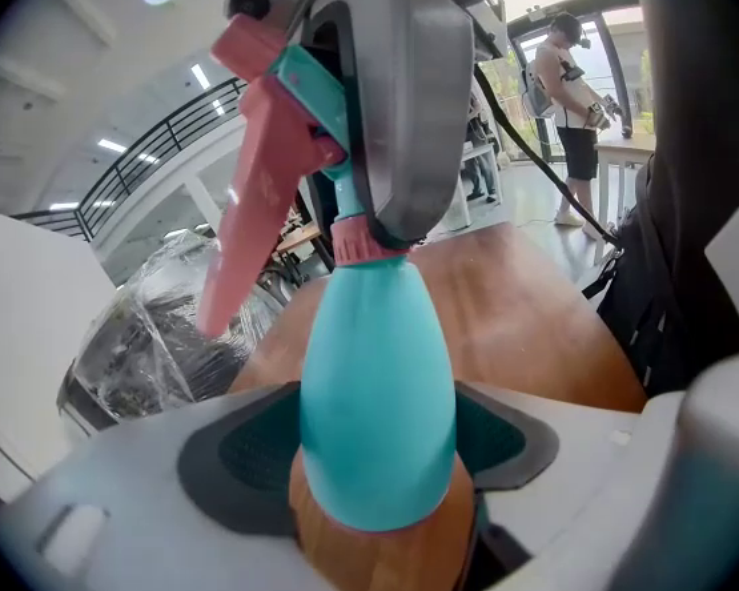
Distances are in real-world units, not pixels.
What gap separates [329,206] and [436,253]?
1.184 feet

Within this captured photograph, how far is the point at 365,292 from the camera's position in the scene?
0.06 m

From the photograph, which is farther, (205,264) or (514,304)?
(205,264)

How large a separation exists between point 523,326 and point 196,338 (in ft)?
2.10

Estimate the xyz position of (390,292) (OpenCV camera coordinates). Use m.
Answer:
(0.007, -0.001, 0.065)

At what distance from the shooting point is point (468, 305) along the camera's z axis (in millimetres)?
260

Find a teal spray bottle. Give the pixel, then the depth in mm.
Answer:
(377, 405), 59 mm

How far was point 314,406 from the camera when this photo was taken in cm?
6.7

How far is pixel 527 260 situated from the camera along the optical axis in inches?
10.58

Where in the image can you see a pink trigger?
(250, 204)

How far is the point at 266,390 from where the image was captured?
71 mm

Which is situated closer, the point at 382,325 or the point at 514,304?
the point at 382,325

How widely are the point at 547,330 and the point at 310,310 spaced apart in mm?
420

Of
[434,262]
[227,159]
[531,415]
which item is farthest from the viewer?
[227,159]

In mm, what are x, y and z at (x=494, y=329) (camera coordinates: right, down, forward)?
(148, 42, 213)

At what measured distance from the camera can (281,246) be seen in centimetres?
149.9

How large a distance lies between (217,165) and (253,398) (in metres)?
4.19

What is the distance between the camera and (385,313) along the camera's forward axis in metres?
0.06

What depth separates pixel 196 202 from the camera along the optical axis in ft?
8.20
